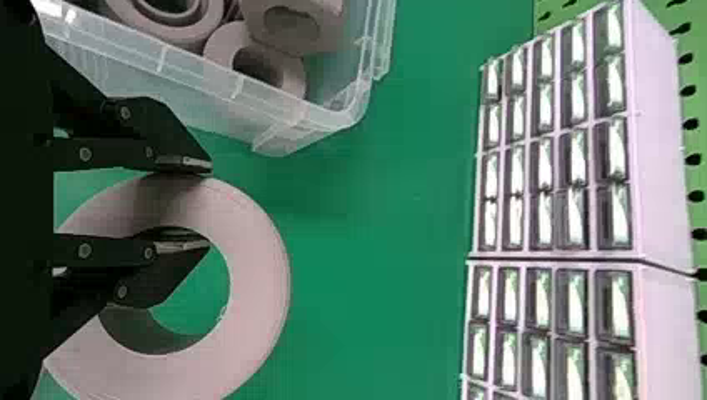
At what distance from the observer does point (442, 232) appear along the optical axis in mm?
529

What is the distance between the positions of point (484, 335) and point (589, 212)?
0.209 meters

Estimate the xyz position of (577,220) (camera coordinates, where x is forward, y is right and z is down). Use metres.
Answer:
(0.417, 0.260, 0.020)

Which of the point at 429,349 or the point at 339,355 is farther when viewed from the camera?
the point at 429,349

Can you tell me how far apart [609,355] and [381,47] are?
1.249ft

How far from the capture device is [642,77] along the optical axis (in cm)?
42.8

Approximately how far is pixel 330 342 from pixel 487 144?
380mm

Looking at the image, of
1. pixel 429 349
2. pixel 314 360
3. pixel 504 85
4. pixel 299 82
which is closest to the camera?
pixel 299 82

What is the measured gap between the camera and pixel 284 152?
0.384 m

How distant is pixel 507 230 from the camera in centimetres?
50.2

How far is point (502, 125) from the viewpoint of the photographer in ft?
1.809

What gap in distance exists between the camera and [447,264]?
0.526 meters

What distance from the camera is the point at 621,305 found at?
0.361m

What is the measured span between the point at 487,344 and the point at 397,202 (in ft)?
0.740

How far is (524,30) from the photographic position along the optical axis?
713 millimetres

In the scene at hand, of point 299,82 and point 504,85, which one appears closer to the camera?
point 299,82

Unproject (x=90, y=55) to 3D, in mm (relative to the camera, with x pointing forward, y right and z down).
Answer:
(247, -183, -103)
